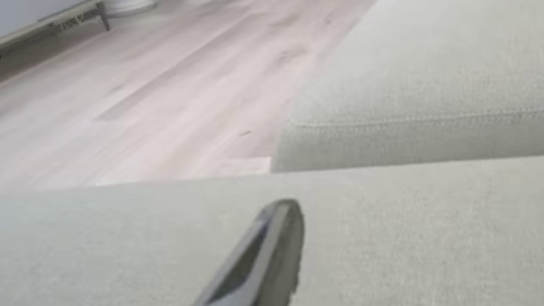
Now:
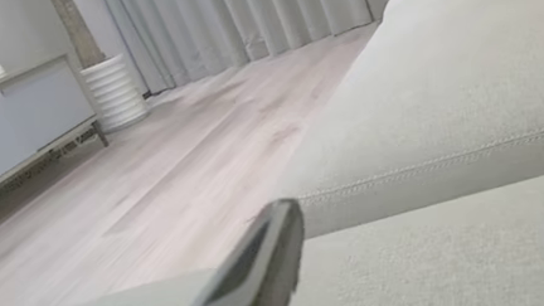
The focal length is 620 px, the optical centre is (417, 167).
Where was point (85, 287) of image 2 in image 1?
[68, 168]
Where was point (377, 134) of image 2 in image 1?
[399, 77]
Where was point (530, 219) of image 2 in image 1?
out of view
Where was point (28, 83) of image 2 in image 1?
out of view
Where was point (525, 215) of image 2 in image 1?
out of view
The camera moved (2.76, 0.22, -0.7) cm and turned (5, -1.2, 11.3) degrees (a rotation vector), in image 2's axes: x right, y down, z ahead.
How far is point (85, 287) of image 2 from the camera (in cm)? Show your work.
Match in image 1: (68, 168)
Lens distortion: small
Without the rotation = (68, 168) rotated by (-5, 1.2, -11.3) degrees = (94, 289)
Shift in x = 94 − 85 = 9 px, too small to triangulate
Depth ≈ 158.0 cm
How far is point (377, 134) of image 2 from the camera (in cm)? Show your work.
Match in image 1: (399, 77)
Lens distortion: small
Without the rotation = (399, 77) rotated by (-5, 1.2, -11.3) degrees = (400, 135)
Shift in x = 400 − 377 = 23 px
Pixels from centre = 400 − 417 = -17 px
Depth = (focal length × move right − pixels from centre × move ahead) / shift = (620 × 2.76 − (-17) × (-0.7)) / 23 = (1711.2 − 11.9) / 23 = 1699.3 / 23 = 73.9 cm
